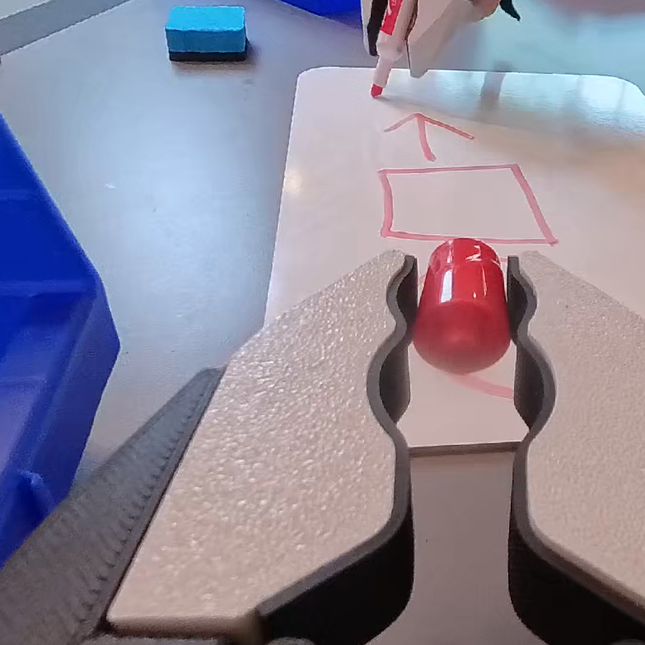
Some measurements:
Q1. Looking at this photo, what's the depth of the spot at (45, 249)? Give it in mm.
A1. 191 millimeters.

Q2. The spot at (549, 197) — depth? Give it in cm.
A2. It's roughly 31.7 centimeters from the lens.

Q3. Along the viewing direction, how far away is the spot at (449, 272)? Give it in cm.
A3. 12.4 centimeters or so.

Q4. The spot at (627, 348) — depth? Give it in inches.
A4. Its depth is about 3.6 inches.

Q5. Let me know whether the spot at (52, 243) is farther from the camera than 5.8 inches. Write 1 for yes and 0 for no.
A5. 1

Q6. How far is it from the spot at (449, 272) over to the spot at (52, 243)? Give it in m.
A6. Straight line: 0.112 meters.

